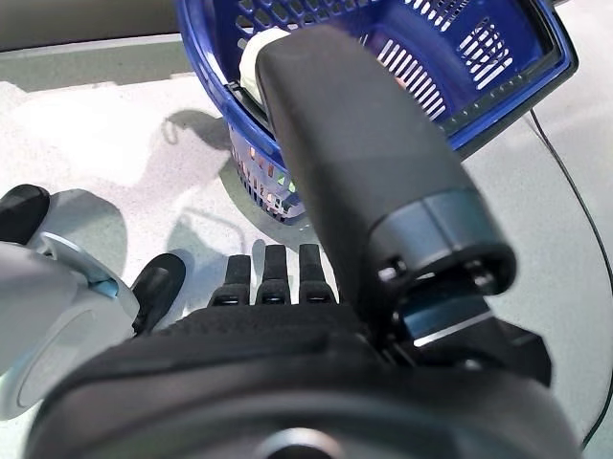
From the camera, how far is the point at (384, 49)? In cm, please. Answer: 54.9
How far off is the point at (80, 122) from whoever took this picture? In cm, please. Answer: 51.6
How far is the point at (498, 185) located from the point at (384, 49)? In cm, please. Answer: 43.3
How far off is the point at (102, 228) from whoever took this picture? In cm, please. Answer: 48.3
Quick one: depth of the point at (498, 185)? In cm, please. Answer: 71.4
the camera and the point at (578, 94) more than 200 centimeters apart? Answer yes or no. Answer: No
